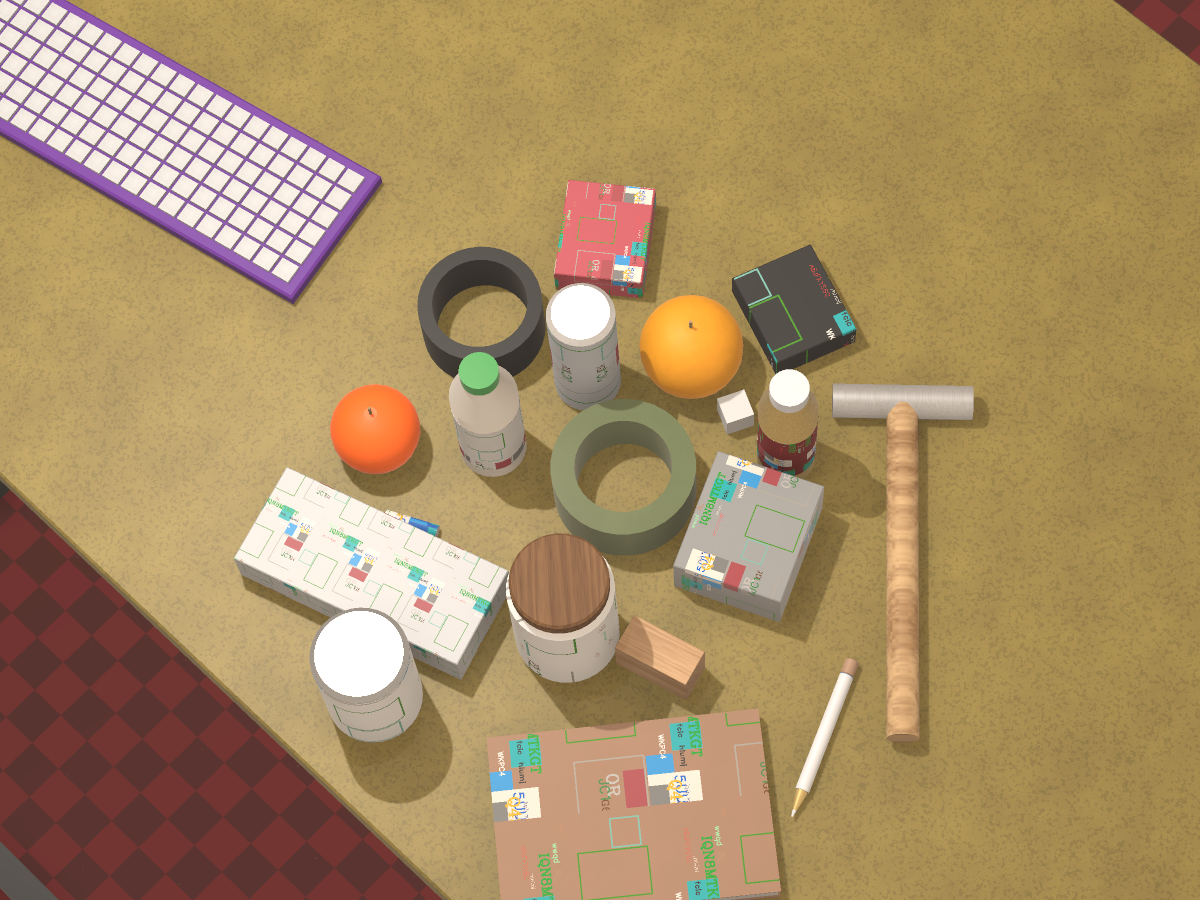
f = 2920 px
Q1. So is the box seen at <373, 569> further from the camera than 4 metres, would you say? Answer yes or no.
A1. No

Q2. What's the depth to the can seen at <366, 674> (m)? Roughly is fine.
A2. 2.1 metres

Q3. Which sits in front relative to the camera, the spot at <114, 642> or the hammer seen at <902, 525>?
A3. The hammer seen at <902, 525>

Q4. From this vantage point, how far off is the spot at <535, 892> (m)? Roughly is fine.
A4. 2.2 metres

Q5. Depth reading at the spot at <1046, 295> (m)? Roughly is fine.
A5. 2.4 metres

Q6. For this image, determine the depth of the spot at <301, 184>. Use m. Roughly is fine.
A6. 2.4 metres

